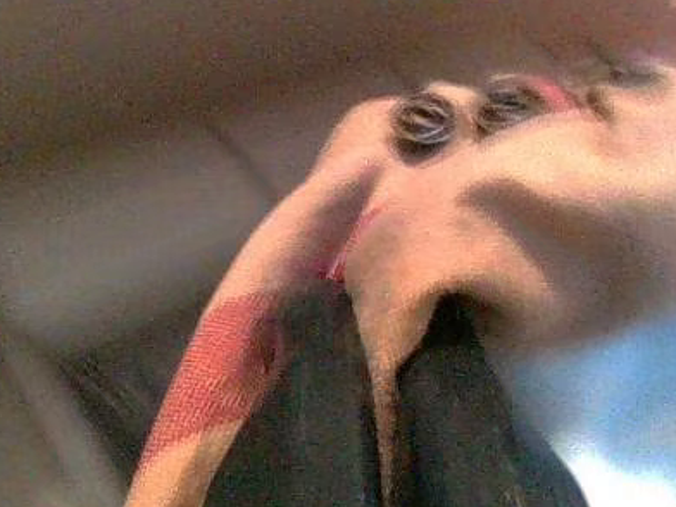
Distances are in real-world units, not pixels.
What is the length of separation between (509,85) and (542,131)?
0.028m

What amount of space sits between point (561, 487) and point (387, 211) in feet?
0.129

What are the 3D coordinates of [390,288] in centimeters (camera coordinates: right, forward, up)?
(0.6, 7.9, -0.4)

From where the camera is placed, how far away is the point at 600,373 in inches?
4.14

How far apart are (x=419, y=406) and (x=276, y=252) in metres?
0.040

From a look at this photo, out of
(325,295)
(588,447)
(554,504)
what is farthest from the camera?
(588,447)

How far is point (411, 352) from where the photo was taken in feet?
0.249

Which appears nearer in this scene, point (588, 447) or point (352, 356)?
point (352, 356)

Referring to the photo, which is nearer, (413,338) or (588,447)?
(413,338)

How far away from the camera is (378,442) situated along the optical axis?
0.236 ft

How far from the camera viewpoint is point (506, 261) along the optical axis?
0.081m

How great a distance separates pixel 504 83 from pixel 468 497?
7.8 centimetres

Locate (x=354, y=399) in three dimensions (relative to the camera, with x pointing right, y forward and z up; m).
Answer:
(0.002, 0.070, -0.015)

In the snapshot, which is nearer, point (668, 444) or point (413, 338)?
point (413, 338)

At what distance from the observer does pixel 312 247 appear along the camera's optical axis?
101 mm

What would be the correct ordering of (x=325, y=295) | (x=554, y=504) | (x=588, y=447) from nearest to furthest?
(x=554, y=504) → (x=325, y=295) → (x=588, y=447)

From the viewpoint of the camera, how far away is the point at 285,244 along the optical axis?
103 millimetres

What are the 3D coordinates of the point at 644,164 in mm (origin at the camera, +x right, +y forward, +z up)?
(37, 87, 11)

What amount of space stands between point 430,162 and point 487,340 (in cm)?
3.1

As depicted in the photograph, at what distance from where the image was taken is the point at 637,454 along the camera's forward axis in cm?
11.3

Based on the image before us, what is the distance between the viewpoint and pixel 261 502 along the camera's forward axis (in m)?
0.063

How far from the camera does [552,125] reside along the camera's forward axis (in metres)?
0.093
